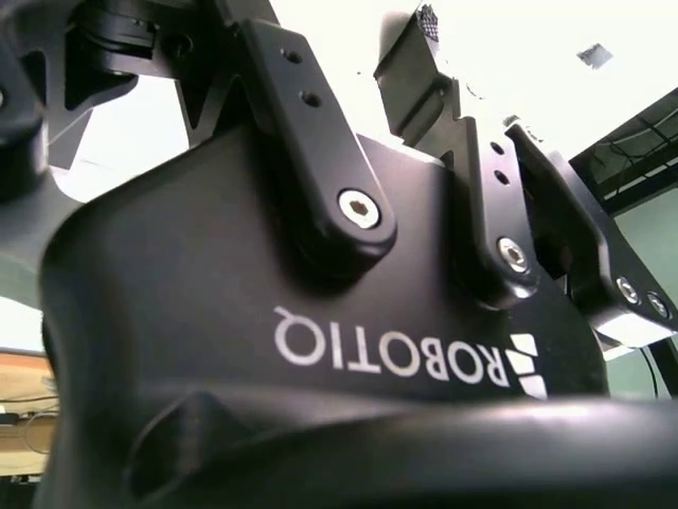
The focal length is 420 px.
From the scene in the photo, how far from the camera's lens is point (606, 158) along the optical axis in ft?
4.299

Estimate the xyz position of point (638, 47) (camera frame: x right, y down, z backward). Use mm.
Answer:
(111, -75, -152)

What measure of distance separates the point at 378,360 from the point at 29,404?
1474 mm

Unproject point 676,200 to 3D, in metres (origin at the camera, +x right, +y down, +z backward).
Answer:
(0.881, -0.135, -1.073)

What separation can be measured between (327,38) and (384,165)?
0.075 meters

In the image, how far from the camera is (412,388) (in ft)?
0.222

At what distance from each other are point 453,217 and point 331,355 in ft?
0.167

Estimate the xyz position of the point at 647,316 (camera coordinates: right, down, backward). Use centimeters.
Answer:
(8.1, 1.6, -10.7)

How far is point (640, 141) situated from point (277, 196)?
1527 mm

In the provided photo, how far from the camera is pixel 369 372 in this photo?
0.215ft

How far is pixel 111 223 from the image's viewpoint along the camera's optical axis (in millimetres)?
60

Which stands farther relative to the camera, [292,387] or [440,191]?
[440,191]

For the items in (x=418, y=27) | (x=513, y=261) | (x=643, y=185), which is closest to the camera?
(x=513, y=261)

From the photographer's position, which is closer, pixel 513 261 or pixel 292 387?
pixel 292 387

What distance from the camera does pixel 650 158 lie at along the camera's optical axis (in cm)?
126.6

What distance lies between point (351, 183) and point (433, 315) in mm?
29

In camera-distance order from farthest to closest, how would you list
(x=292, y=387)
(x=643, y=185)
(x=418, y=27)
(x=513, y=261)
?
(x=643, y=185)
(x=418, y=27)
(x=513, y=261)
(x=292, y=387)

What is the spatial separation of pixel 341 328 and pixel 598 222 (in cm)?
9.8

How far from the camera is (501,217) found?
9.5 centimetres

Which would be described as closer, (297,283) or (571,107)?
(297,283)

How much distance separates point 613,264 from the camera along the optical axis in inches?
4.48

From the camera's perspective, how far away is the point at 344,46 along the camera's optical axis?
14.9 centimetres

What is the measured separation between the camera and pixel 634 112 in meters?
0.174
